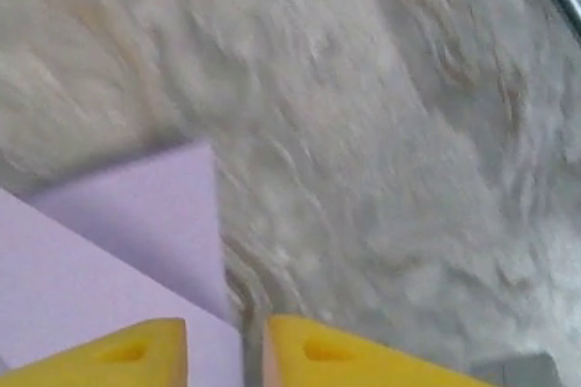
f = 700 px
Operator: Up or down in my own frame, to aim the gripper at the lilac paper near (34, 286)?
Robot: It's down in the gripper's frame.
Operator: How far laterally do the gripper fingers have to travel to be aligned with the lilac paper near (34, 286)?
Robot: 0.042 m left, more or less.
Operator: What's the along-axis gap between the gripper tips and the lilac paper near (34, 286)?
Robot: Roughly 0.055 m.
